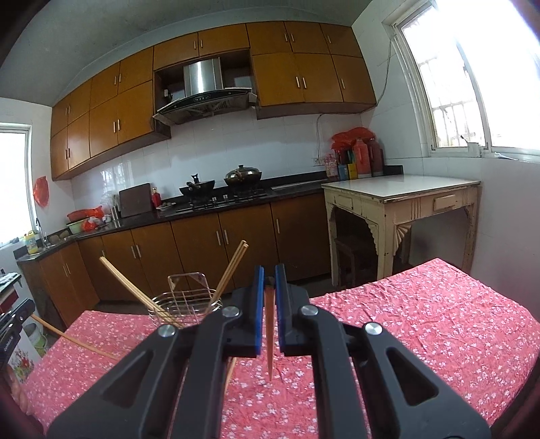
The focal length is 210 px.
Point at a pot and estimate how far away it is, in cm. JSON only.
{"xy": [242, 177], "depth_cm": 156.0}
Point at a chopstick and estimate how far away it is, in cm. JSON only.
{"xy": [122, 279], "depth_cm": 28.6}
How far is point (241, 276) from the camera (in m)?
1.536
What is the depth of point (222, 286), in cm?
32.7
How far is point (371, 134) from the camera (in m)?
1.706
